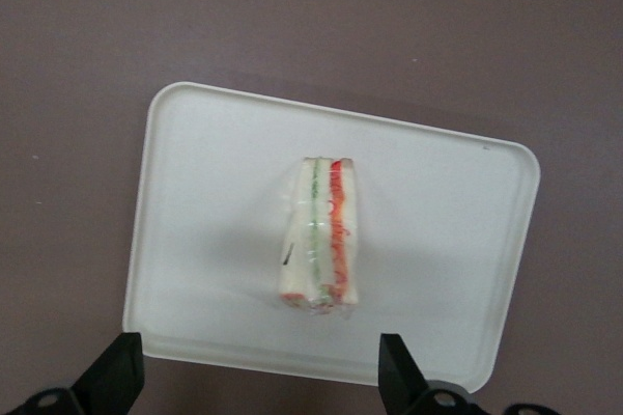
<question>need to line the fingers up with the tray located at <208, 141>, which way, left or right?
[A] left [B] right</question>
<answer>A</answer>
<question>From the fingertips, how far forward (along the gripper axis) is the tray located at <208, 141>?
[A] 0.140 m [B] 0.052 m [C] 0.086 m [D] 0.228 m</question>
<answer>D</answer>
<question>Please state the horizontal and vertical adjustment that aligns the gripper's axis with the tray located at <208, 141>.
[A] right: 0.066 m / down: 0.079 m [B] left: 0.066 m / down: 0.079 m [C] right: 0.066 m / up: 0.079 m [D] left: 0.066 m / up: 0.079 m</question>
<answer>D</answer>
